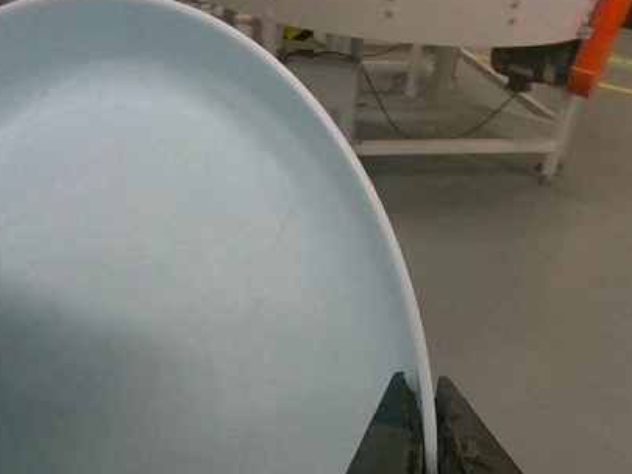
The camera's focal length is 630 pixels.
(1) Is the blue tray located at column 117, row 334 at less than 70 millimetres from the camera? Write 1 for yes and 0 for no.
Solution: 0
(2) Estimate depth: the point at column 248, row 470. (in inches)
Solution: The point at column 248, row 470 sits about 4.6 inches away.
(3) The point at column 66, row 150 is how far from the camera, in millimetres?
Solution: That's 149 millimetres.
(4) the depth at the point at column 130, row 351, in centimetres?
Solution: About 13.4 centimetres.
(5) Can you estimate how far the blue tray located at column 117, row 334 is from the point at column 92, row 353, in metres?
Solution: My estimate is 0.008 metres.
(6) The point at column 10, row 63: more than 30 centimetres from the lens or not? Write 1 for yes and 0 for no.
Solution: 0
